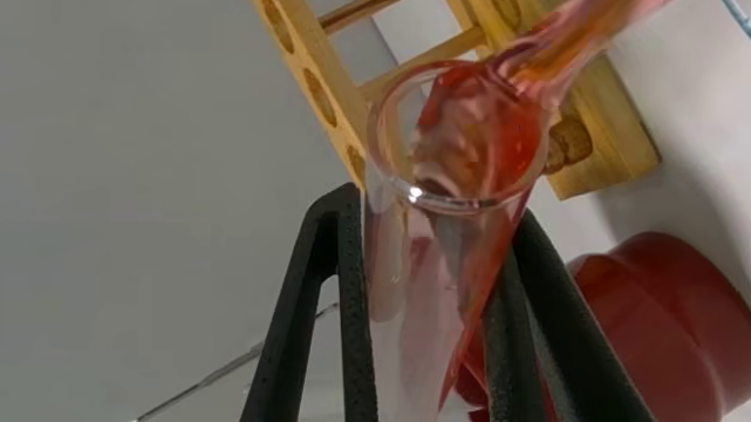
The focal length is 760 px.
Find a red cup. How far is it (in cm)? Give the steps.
Pixel: (677, 324)
Edge pixels: (625, 242), (730, 409)
Span in the image = √((730 - 625)² + (409 - 242)²) = 197 px
Real span ≈ 6.7 cm
Distance = focal length · real span / span in the image = 760 · 6.7 / 197 = 25.8 cm
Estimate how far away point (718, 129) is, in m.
0.219
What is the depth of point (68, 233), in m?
0.448
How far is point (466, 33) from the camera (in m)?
0.299
